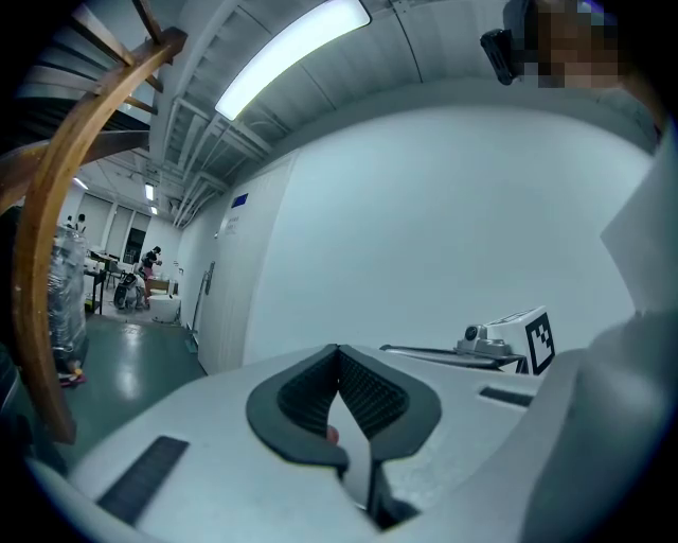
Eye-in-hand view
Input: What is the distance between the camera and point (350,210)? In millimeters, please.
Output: about 690 millimeters
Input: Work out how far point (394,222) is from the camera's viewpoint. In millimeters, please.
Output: about 577 millimeters
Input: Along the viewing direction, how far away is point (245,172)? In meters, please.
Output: about 1.677 meters
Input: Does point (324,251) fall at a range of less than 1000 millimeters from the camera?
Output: yep
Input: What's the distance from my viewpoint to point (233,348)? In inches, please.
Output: about 37.4 inches
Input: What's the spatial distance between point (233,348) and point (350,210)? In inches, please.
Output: about 46.3 inches
